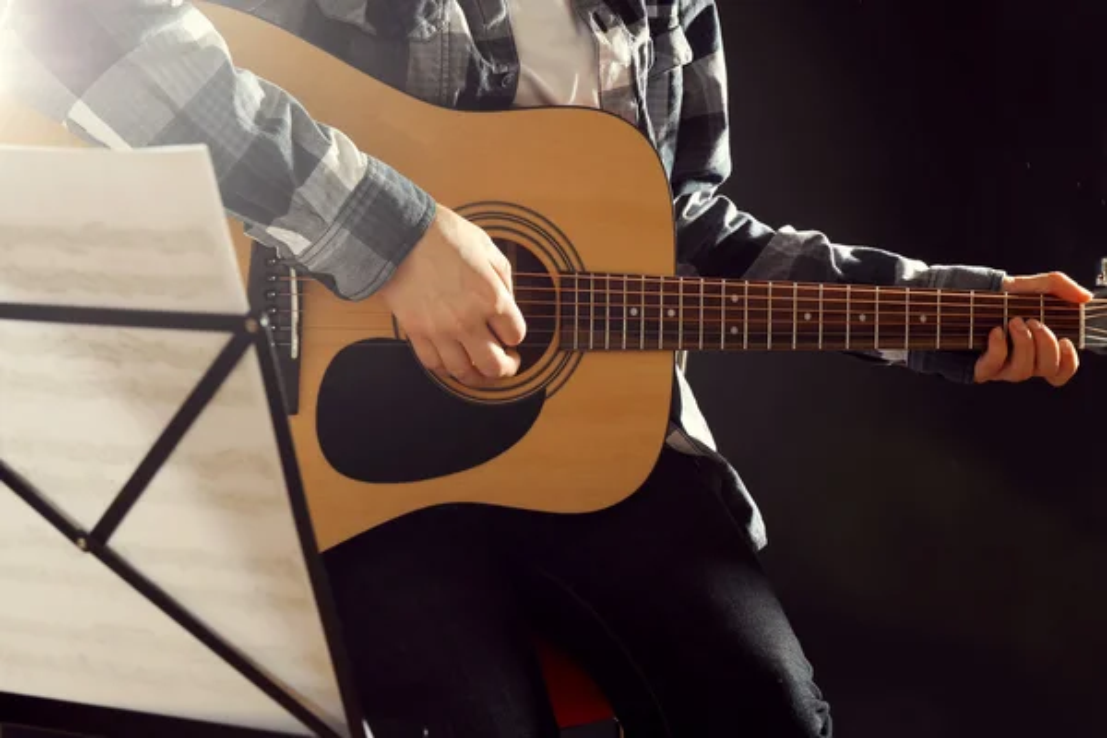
(1) At what distance from the camera does the guitar neck appear (cm)? Reply in plain English.
Solution: The depth is 120.8cm.
(2) Length of the straight line joining the guitar string near (976, 301) and the black pickguard near (408, 419) (cm)? Reply in plain English.
Solution: Looks like 55.1cm.
(3) What distance separates the shirt cuff near (371, 233) from the camera (cm)? Reply in plain English.
Solution: The camera is 98.7cm from the shirt cuff near (371, 233).
(4) Would you say the guitar bridge sits under 52cm away from the camera? (Y/N)
Solution: N
(5) Depth of the black pickguard from the viewer (cm)? Reply in plain English.
Solution: I'd say 110.9cm.
(6) Find the distance between the guitar string near (976, 301) and the camera. (Unit: cm) Reply in plain English.
Solution: It's about 128.9cm away.
